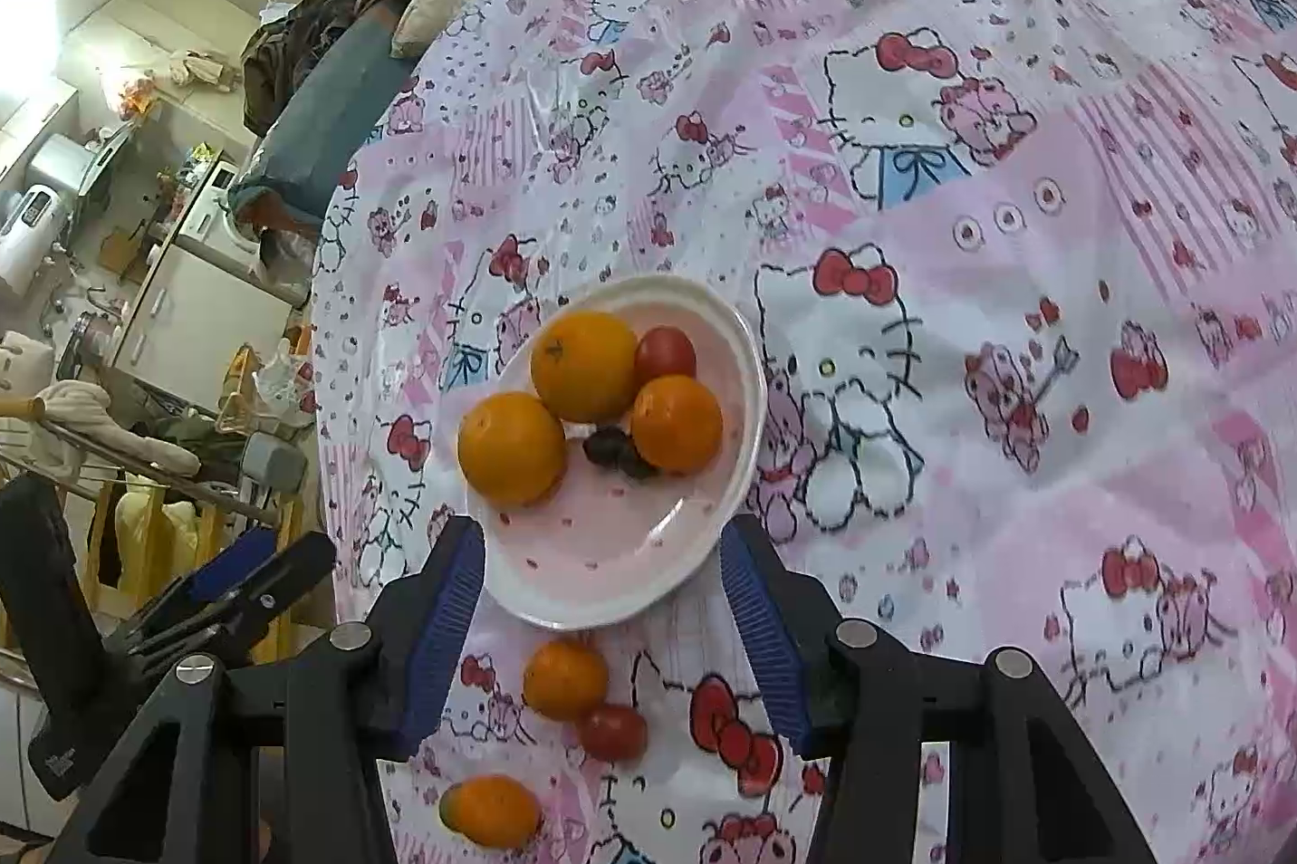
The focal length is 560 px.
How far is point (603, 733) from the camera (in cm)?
21.9
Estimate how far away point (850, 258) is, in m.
0.240
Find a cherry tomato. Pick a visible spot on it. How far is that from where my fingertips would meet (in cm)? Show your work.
Where the fingertips would meet: at (604, 541), depth ≈ 12.9 cm
Cherry tomato: at (665, 350), depth ≈ 28.2 cm
Forward = object depth − fingertip depth = 28.2 − 12.9 = 15.3 cm
Right of the fingertips ≈ 3.2 cm
Down from the fingertips ≈ -5.5 cm
Straight-line distance = √(forward² + right² + down²) = √(15.3² + 3.2² + (-5.5)²) = 16.6 cm
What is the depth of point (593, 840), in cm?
20.4
